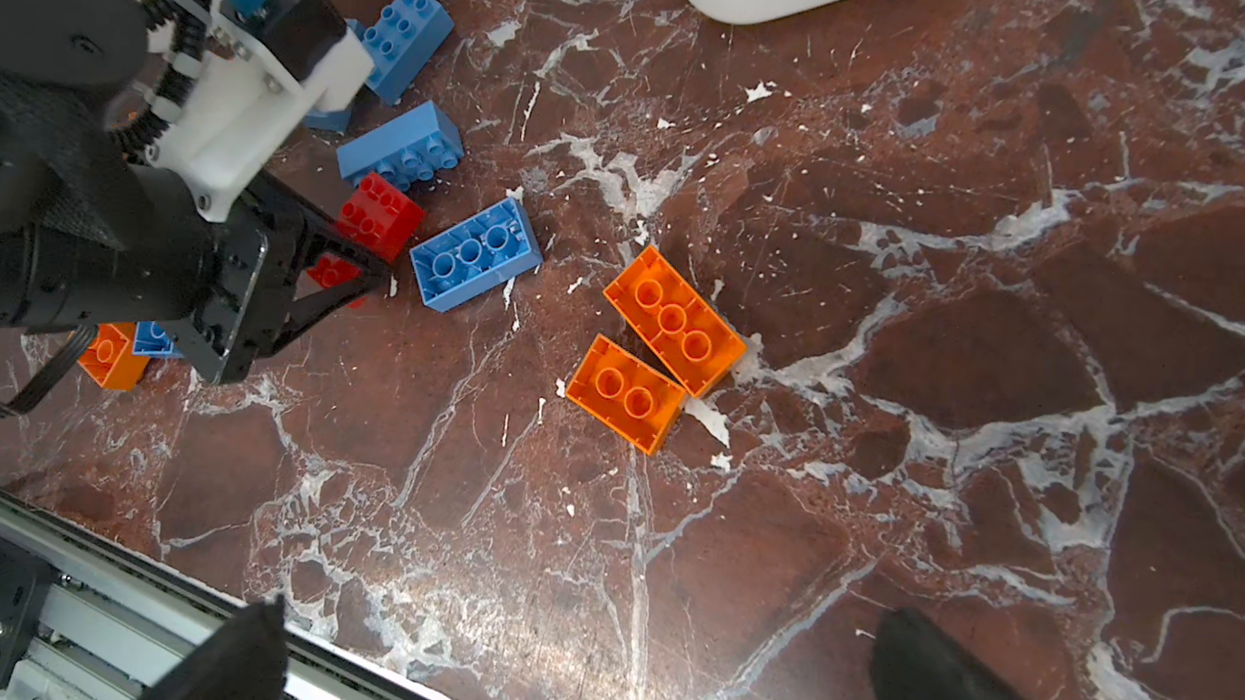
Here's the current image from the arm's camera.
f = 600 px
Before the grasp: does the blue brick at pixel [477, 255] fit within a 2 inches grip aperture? Yes.
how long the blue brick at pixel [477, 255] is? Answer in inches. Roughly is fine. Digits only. 3
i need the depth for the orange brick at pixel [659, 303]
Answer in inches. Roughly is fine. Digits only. 11
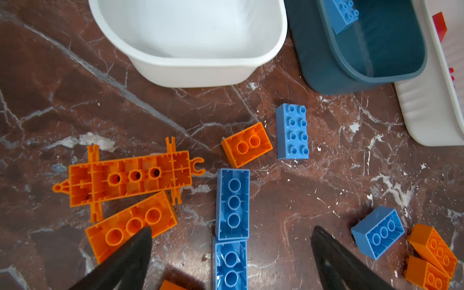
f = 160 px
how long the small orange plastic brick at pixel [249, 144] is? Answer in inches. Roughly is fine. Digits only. 2
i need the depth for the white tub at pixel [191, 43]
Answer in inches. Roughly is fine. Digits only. 8
